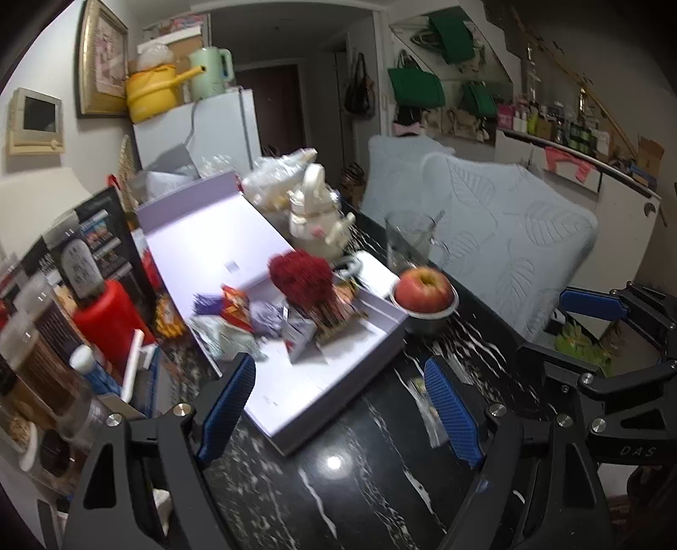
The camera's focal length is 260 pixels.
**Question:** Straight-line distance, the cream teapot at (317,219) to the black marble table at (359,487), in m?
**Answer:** Roughly 0.402 m.

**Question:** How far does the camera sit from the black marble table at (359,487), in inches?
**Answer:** Roughly 8.0 in.

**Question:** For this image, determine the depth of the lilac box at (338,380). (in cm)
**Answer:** Roughly 25.3 cm.

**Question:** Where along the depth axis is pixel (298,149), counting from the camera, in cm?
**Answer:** Roughly 354.0 cm.

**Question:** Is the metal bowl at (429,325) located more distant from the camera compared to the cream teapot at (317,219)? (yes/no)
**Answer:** No.

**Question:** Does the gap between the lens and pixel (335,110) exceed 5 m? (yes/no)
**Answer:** No.

